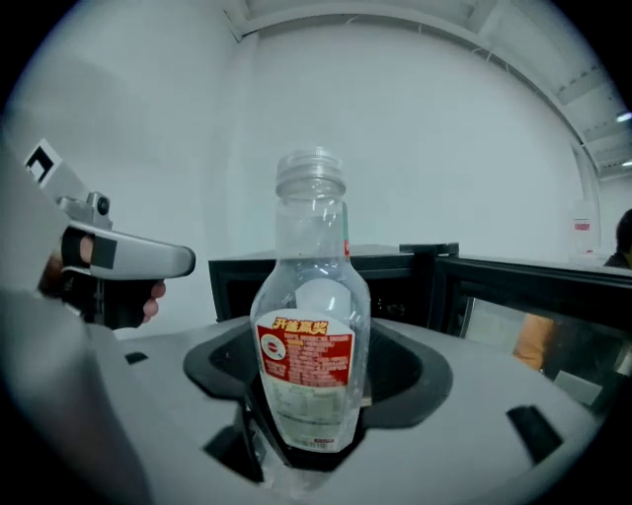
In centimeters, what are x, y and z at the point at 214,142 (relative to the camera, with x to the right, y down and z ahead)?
(-47.1, -49.7, 52.8)

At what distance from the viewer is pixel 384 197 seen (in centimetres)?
50.7

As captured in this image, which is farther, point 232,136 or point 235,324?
point 232,136

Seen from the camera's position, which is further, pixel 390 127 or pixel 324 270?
pixel 390 127

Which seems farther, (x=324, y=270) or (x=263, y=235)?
(x=263, y=235)

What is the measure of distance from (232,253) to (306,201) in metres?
0.59

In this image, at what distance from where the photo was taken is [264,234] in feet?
1.90

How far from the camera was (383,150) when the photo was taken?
48.9 cm

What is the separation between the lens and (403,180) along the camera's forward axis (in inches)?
19.29

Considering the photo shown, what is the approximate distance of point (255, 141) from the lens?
1.791 feet

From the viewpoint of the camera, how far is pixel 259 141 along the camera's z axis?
54.4 cm

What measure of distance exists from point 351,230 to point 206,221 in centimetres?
59.6

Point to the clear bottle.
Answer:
[307, 336]

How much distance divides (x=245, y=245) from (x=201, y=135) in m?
0.57

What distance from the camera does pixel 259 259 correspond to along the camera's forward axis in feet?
0.71

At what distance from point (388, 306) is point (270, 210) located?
0.52 m

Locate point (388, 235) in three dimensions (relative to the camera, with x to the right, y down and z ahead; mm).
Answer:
(270, -50, 517)

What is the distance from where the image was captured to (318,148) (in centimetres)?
52.1
